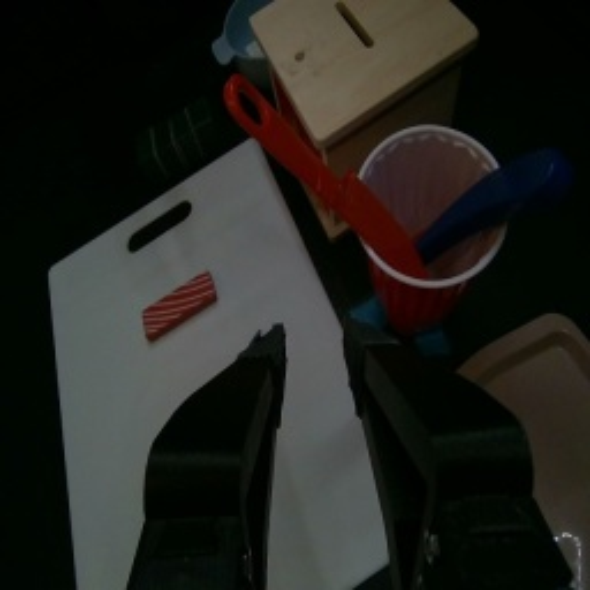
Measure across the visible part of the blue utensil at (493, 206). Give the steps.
Real size ≈ 2.6 cm
Edge pixels: (481, 180), (501, 221)
Size in pixels = √((501 - 481)² + (221 - 180)²) = 46 px
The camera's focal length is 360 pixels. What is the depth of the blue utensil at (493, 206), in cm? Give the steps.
Depth = focal length × real size / size in pixels = 360 × 2.6 / 46 = 20.3 cm
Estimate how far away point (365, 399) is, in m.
0.124
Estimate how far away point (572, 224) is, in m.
0.334
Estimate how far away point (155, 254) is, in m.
0.415
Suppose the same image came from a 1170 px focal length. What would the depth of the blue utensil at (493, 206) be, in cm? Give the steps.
Depth = focal length × real size / size in pixels = 1170 × 2.6 / 46 = 66.1 cm
